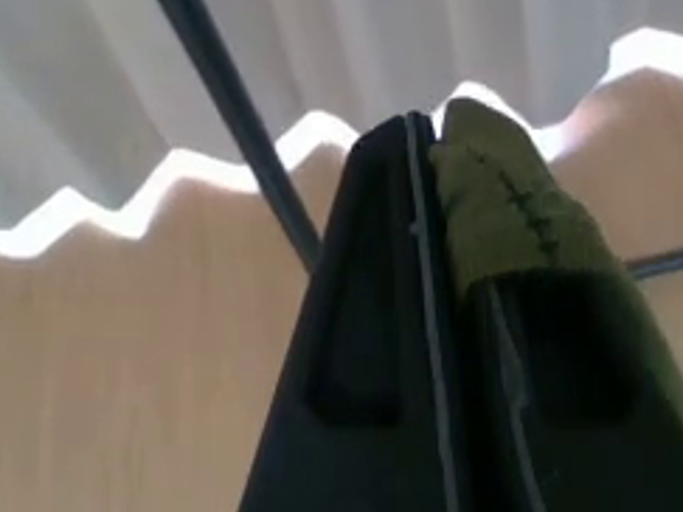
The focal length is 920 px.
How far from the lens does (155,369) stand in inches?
43.70

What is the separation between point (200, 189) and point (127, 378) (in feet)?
0.901

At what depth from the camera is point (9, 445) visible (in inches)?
43.64

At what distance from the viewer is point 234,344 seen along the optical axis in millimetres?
1100

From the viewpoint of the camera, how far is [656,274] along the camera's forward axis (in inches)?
39.26

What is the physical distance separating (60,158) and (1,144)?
7.2 cm

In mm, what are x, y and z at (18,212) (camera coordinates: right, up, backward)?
(-438, 62, -1253)

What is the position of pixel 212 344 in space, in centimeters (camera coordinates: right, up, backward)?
(-15.6, -10.1, -110.9)

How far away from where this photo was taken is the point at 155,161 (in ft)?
4.017

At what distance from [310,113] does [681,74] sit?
473mm

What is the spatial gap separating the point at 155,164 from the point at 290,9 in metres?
0.307

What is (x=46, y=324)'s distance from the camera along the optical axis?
1190 millimetres

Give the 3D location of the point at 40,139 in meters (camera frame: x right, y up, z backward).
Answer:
(-0.371, 0.146, -1.134)

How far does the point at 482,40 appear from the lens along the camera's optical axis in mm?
1071

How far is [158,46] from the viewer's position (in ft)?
3.446

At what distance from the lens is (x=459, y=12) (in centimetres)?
105.8
